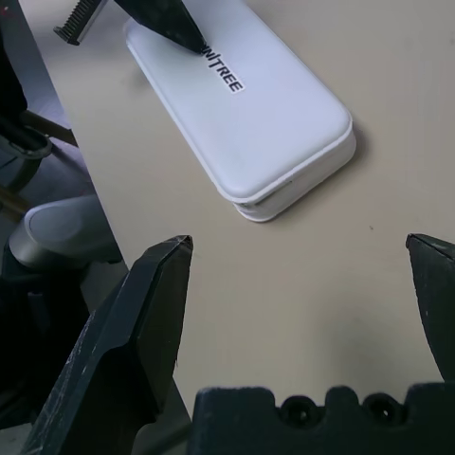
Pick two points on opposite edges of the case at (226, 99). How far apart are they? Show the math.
True size ~ 8.8 cm
Endpoints: (182, 133), (291, 51)
Size in pixels = sqrt((291 - 182)**2 + (133 - 51)**2) = 136 px
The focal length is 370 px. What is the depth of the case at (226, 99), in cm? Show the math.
Depth = focal length * true size / size in pixels = 370 * 8.8 / 136 = 23.9 cm
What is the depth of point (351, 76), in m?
0.244
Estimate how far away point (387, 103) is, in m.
0.231
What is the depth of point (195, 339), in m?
0.215
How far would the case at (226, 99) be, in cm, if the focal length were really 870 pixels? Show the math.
Depth = focal length * true size / size in pixels = 870 * 8.8 / 136 = 56.3 cm
